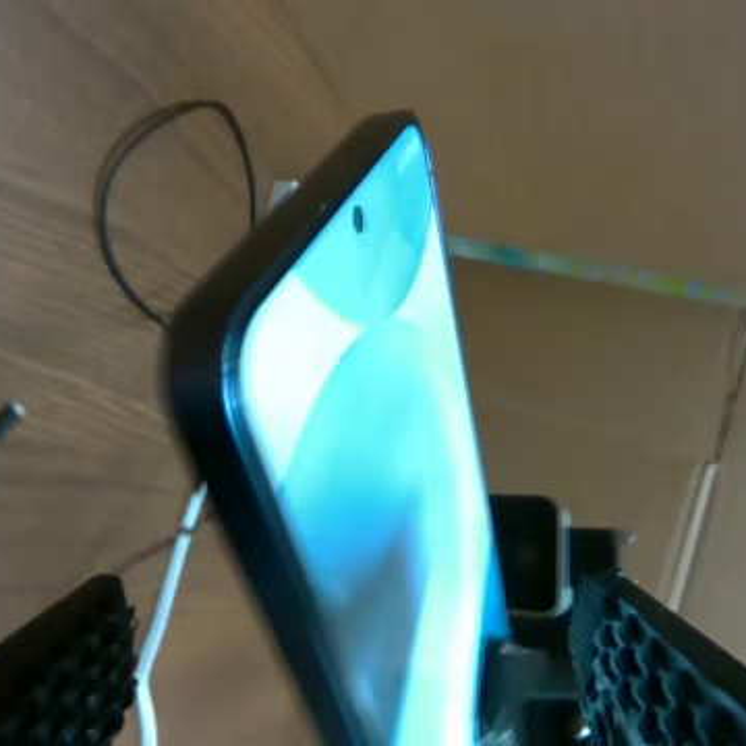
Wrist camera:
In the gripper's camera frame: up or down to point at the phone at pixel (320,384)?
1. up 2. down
1
